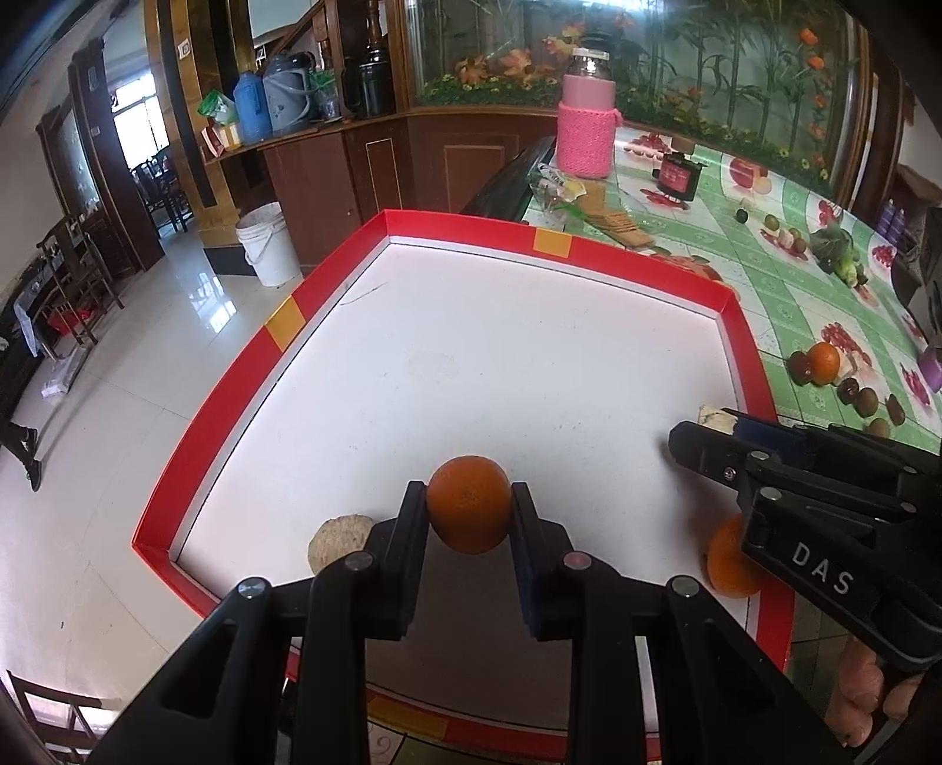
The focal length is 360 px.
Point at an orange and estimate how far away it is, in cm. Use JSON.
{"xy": [469, 492], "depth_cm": 10.0}
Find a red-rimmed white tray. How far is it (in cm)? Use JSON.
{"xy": [551, 354], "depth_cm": 18.5}
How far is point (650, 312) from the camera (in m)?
0.211
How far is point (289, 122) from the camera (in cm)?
94.9
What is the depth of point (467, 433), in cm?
15.6
